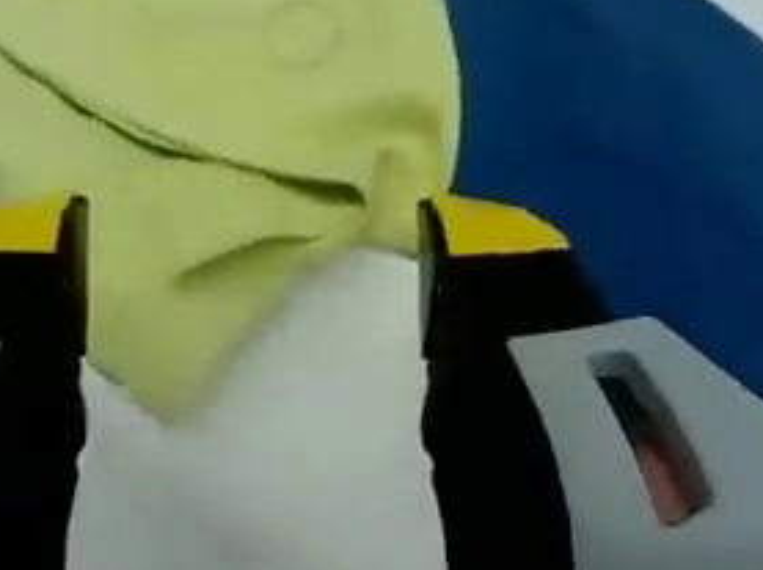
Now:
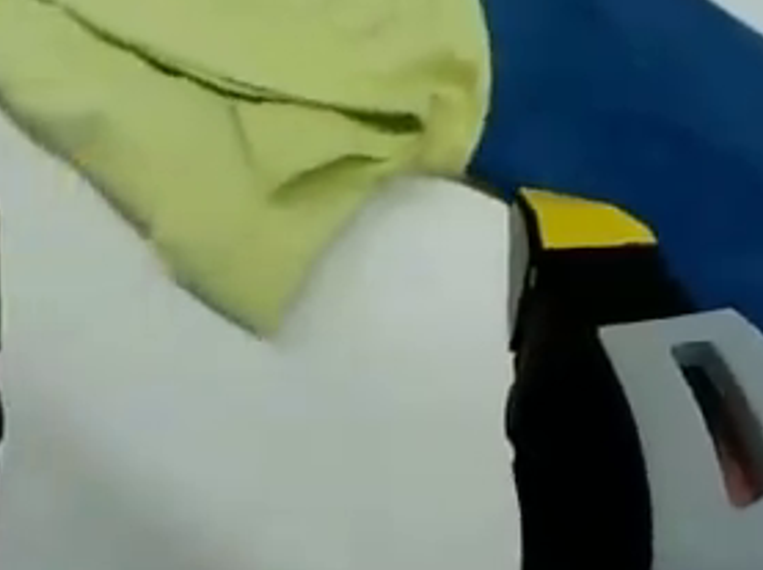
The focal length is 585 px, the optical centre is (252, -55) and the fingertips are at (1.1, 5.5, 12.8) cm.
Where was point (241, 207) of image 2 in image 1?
[147, 288]
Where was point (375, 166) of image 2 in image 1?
[308, 245]
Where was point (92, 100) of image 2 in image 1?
out of view
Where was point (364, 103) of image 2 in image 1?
[297, 168]
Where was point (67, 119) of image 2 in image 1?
out of view
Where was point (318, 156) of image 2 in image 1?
[240, 233]
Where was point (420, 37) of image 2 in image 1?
[371, 70]
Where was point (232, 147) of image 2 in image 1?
[145, 211]
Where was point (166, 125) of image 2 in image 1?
[75, 179]
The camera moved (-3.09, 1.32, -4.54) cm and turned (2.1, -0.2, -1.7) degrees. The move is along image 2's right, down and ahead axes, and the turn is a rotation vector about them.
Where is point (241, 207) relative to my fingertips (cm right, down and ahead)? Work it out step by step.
Same point in image 1: (147, 288)
Lens distortion: too large to triangulate
Depth ≈ 19.5 cm
Right of the camera ≈ -0.4 cm
Down from the camera ≈ 9.4 cm
Offset = (right, down, depth) − fingertips = (-0.4, 9.4, 19.5) − (1.1, 5.5, 12.8) = (-1.5, 3.9, 6.7) cm
Between the fingers? no
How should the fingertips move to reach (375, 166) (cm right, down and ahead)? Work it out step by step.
Same point in image 1: (308, 245)
Lens distortion: too large to triangulate
Depth ≈ 19.4 cm
Right of the camera ≈ 4.4 cm
Down from the camera ≈ 7.9 cm
Offset = (right, down, depth) − fingertips = (4.4, 7.9, 19.4) − (1.1, 5.5, 12.8) = (3.3, 2.4, 6.6) cm
Between the fingers? no
